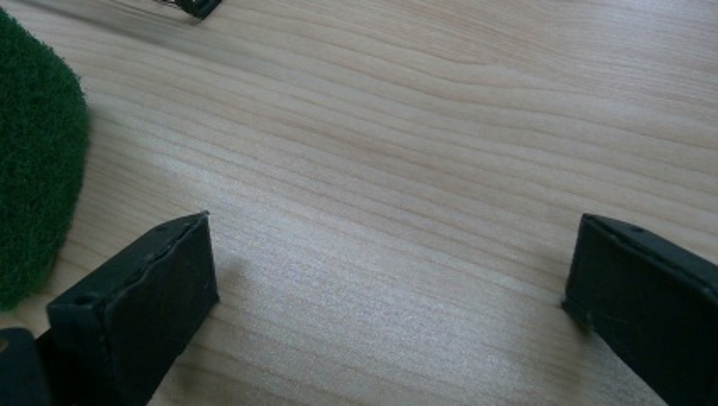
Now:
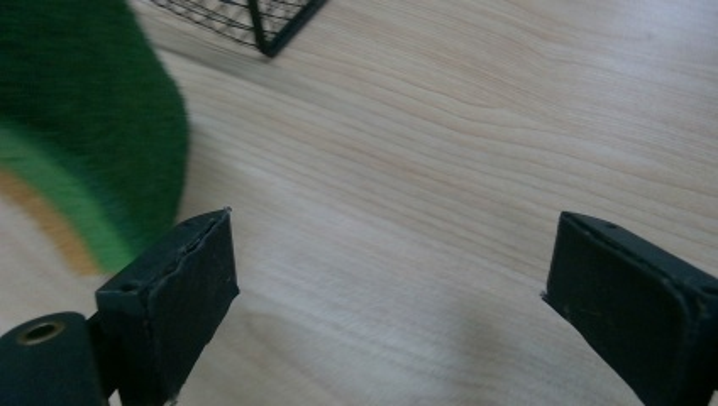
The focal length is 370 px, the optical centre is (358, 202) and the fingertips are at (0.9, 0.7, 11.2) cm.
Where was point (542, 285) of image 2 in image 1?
[559, 290]
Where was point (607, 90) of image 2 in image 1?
[628, 33]
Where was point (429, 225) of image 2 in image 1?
[403, 224]
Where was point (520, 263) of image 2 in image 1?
[528, 267]
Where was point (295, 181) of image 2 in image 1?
[227, 176]
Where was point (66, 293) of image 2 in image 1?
out of view
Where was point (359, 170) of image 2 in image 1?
[311, 154]
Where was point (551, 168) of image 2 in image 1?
[561, 138]
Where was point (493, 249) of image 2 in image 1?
[490, 251]
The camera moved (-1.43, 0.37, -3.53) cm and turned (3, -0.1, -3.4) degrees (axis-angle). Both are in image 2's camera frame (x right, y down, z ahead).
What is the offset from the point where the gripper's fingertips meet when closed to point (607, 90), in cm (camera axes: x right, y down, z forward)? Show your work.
Match in image 1: (628, 33)
Lens distortion: small
Without the rotation = (628, 33) rotated by (-3, 0.1, 3.4) degrees = (632, 72)
Disparity in x = 632 - 607 = 25 px
Pixels from centre = 632 - 358 = 274 px
Depth = (focal length × move right - pixels from centre × move ahead) / disparity = (370 × (-1.43) - 274 × (-3.53)) / 25 = (-529.1 - (-967.22)) / 25 = 438.12 / 25 = 17.5 cm
Right of the camera ≈ 11.9 cm
Down from the camera ≈ -5.4 cm
From the fingertips = (right, down, depth) - fingertips = (11.9, -5.4, 17.5) - (0.9, 0.7, 11.2) = (11.0, -6.1, 6.3) cm
Between the fingers? no
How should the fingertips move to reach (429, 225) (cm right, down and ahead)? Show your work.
Match in image 1: (403, 224)
Lens distortion: small
Without the rotation = (403, 224) rotated by (-3, 0.1, 3.4) degrees = (402, 246)
Disparity in x = 402 - 429 = -27 px
Pixels from centre = 402 - 358 = 44 px
Depth = (focal length × move right - pixels from centre × move ahead) / disparity = (370 × (-1.43) - 44 × (-3.53)) / (-27) = (-529.1 - (-155.32)) / (-27) = -373.78 / (-27) = 13.8 cm
Right of the camera = (x - centre x) × depth / focal length = (429 - 358) × 13.8 / 370 = 2.6 cm
Down from the camera = (y - centre y) × depth / focal length = (225 - 202) × 13.8 / 370 = 0.9 cm
From the fingertips = (right, down, depth) - fingertips = (2.6, 0.9, 13.8) - (0.9, 0.7, 11.2) = (1.7, 0.2, 2.6) cm
Between the fingers? no
